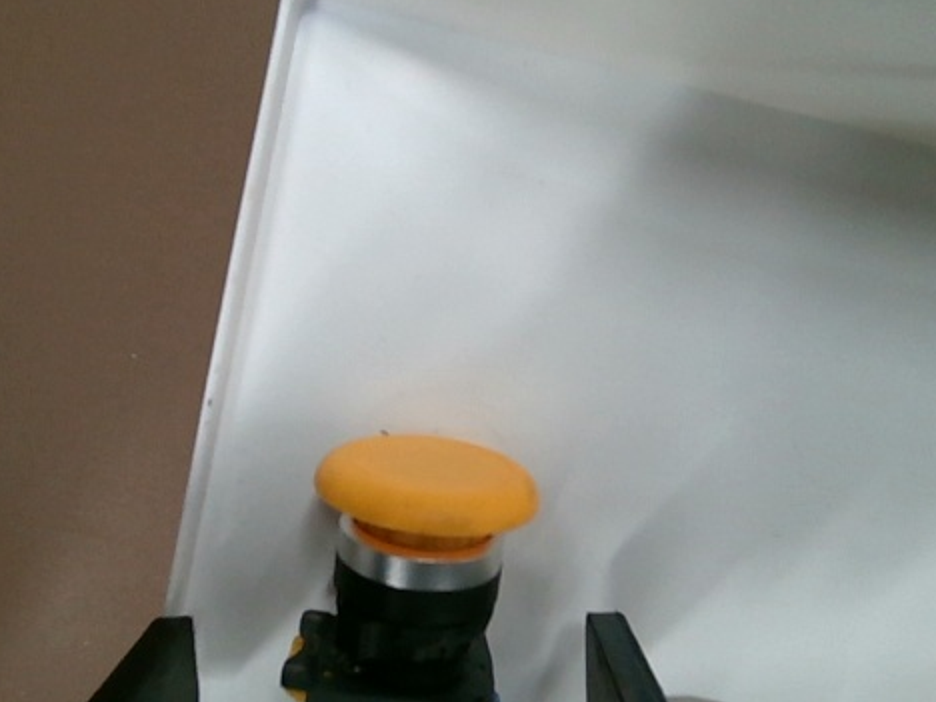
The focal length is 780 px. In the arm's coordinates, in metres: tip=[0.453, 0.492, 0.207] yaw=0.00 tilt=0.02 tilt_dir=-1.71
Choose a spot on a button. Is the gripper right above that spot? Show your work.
Button: pixel (421, 577)
Where the gripper would land: (391, 636)
Error right in the image ~ 0.007 m
Error up in the image ~ 0.024 m
Image right, in the arm's axes = (cos(yaw), sin(yaw)) = (cos(0.00), sin(0.00)) = (1.000, 0.000)
Image up, in the arm's axes = (-sin(yaw), cos(yaw)) = (0.000, 1.000)
Move = error right * image right + error up * image up = 0.007 * (1.000, 0.000) + 0.024 * (0.000, 1.000) = (0.007, 0.024) m
Goal = tip + move = (0.453, 0.492) + (0.007, 0.024) = (0.460, 0.516) m
Length of the move = sqrt(0.007**2 + 0.024**2) = 0.025 m
Lined up (within 0.02 m)? 0.025 >= 0.02, so no
